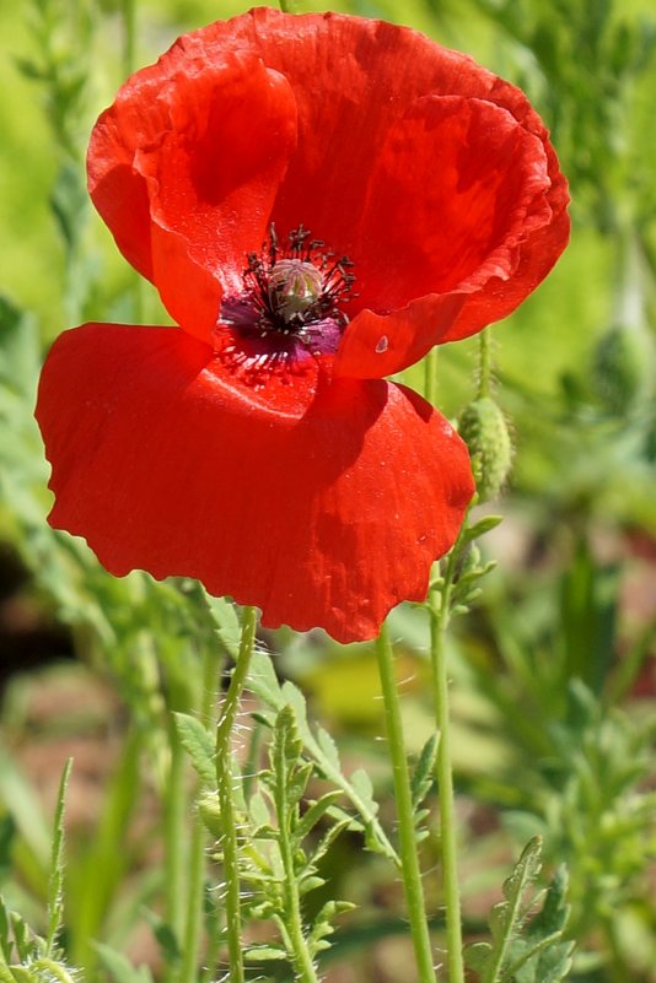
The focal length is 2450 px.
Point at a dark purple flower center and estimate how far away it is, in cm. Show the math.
Position in the image: (292, 297)
Edges: (253, 339), (332, 253)
Apparent size = √((332 − 253)² + (339 − 253)²) = 117 px
True size ≈ 2.0 cm
Depth = focal length × true size ÷ apparent size = 2450 × 2.0 ÷ 117 = 41.9 cm
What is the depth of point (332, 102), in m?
0.403
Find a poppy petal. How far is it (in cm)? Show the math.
Position in the image: (251, 475)
Edges: (37, 409), (453, 538)
Apparent size = √((453 − 37)² + (538 − 409)²) = 436 px
True size ≈ 6.5 cm
Depth = focal length × true size ÷ apparent size = 2450 × 6.5 ÷ 436 = 36.5 cm
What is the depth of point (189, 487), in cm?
36.0
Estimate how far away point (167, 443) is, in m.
0.362
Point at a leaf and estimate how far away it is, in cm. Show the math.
Position in the image: (58, 865)
Edges: (48, 956), (70, 757)
Apparent size = √((70 − 48)² + (956 − 757)²) = 200 px
True size ≈ 3.0 cm
Depth = focal length × true size ÷ apparent size = 2450 × 3.0 ÷ 200 = 36.8 cm
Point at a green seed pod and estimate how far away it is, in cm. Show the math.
Position in the image: (487, 446)
Edges: (480, 398), (494, 497)
Apparent size = √((494 − 480)² + (497 − 398)²) = 100 px
True size ≈ 1.7 cm
Depth = focal length × true size ÷ apparent size = 2450 × 1.7 ÷ 100 = 41.6 cm
